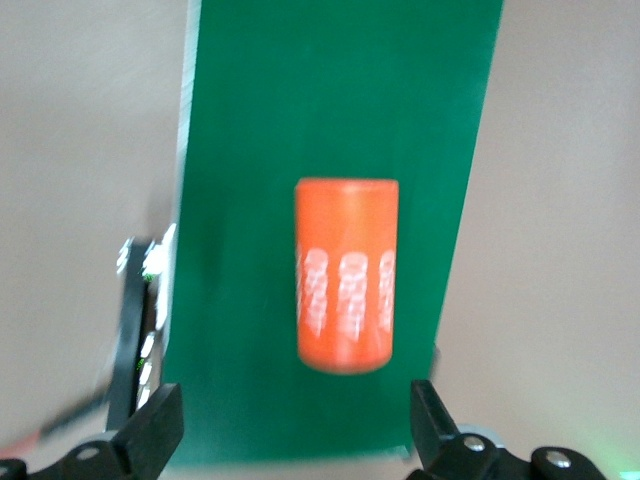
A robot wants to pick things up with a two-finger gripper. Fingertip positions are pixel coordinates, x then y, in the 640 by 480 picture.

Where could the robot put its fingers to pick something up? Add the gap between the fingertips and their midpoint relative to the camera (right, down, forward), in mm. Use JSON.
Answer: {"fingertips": [[276, 275], [403, 271]], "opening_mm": 66, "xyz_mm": [10, 15, 196]}

